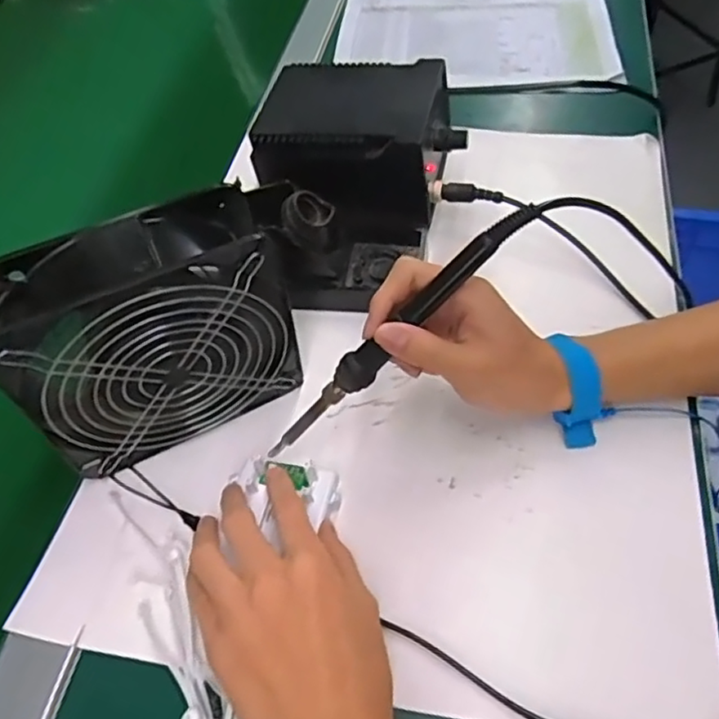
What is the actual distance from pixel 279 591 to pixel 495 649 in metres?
0.122

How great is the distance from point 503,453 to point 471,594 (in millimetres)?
92

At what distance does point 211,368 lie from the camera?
1.250 ft

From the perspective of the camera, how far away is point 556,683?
0.325m

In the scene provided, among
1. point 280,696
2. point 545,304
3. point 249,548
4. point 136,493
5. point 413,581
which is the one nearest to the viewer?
point 280,696

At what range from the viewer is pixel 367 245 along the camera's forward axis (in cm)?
50.6

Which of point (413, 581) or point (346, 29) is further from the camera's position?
point (346, 29)

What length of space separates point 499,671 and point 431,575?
0.060 metres

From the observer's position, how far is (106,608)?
0.373m

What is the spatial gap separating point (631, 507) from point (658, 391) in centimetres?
7.8

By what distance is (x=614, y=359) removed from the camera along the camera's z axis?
0.385m

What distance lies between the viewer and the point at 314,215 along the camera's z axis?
1.485 ft

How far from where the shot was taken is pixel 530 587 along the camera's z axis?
1.175ft

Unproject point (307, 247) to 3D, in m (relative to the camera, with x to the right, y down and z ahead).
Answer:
(-0.035, -0.080, 0.445)

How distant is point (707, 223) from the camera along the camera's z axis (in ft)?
2.381

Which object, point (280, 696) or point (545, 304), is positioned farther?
point (545, 304)

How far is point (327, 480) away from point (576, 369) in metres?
0.168

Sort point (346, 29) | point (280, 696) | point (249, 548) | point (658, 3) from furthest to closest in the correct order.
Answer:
point (658, 3), point (346, 29), point (249, 548), point (280, 696)

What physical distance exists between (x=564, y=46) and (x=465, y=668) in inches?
23.81

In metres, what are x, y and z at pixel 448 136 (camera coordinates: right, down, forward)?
(0.074, -0.181, 0.503)

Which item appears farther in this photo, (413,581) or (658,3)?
(658,3)

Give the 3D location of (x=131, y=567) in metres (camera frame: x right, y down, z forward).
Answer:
(-0.132, 0.121, 0.385)

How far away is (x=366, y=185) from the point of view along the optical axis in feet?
1.636
